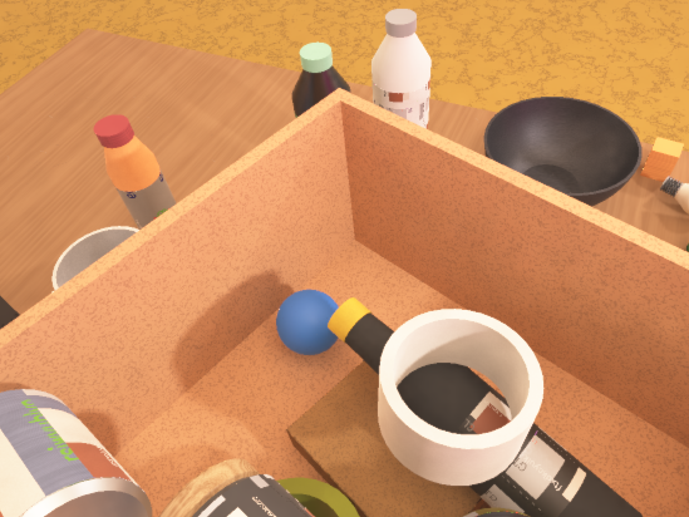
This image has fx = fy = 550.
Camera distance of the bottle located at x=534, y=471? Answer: 326 mm
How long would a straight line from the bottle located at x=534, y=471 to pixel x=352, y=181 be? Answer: 286 mm
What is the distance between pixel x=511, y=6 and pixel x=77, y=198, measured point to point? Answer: 2186 mm
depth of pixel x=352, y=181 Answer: 502 mm
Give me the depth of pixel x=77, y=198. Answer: 647 mm
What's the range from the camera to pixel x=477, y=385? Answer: 356 mm
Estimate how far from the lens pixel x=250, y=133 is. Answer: 697 mm
